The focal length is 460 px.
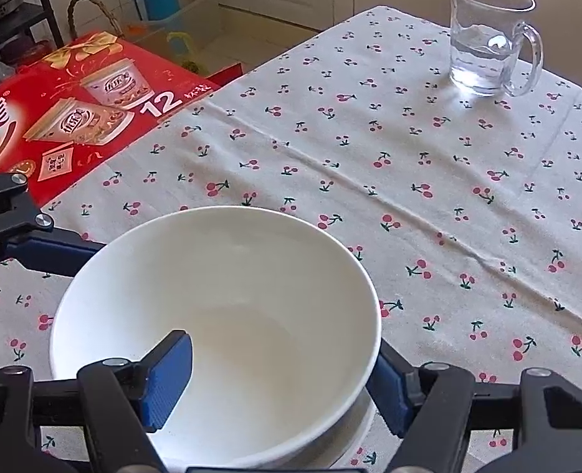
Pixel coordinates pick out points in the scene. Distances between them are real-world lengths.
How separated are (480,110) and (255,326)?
327 mm

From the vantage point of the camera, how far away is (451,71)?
0.424m

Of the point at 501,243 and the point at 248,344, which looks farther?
the point at 501,243

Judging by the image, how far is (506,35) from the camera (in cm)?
34.8

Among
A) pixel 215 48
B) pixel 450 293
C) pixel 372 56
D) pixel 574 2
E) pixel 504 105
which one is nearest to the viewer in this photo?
pixel 450 293

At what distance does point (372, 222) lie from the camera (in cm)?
31.0

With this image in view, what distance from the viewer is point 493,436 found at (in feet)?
0.691

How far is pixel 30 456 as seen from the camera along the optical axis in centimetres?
5.5

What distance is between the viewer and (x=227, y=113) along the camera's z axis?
0.400 metres

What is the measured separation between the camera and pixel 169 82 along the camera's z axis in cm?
49.4

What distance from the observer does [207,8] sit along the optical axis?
1591 mm

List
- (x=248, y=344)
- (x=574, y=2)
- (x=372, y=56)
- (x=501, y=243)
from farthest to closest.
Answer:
(x=574, y=2)
(x=372, y=56)
(x=501, y=243)
(x=248, y=344)

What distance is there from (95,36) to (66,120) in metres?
0.215

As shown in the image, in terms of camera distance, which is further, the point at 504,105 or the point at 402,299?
the point at 504,105

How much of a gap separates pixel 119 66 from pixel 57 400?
54.1 cm

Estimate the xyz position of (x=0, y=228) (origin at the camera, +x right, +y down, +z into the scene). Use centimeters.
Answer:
(-11.2, -0.3, 15.4)

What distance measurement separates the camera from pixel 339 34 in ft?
1.608

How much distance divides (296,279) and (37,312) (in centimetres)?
20.7

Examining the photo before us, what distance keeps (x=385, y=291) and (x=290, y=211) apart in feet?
0.285

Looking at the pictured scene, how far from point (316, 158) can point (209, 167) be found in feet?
0.271

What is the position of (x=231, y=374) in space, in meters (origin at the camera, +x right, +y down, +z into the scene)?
(-0.021, 0.049, 0.159)

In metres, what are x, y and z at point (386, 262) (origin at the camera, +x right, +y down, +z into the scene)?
(0.060, 0.016, 0.288)

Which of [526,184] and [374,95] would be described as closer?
[526,184]
